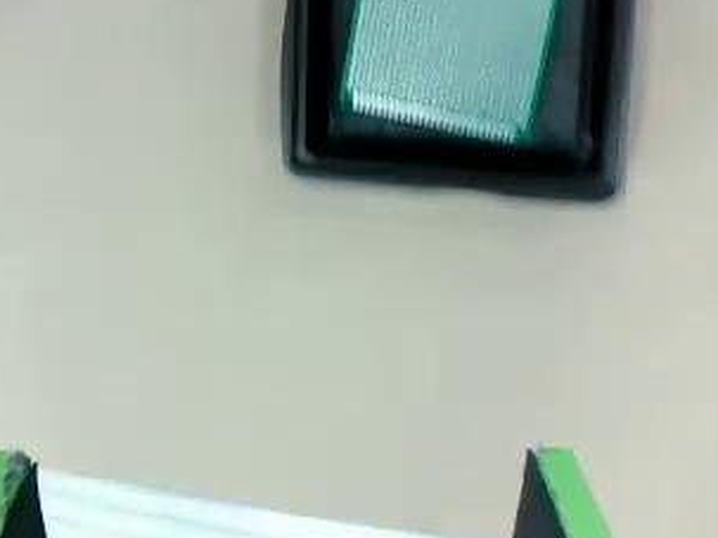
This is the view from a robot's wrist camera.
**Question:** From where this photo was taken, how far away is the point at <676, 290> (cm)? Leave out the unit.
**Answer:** 37.0

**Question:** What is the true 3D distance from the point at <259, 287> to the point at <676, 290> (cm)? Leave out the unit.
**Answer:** 19.6

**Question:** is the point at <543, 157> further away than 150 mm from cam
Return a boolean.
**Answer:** True

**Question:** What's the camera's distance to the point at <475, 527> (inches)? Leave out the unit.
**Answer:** 17.1

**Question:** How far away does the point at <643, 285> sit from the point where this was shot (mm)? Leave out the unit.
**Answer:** 372

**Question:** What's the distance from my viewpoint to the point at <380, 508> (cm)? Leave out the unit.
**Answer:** 44.0

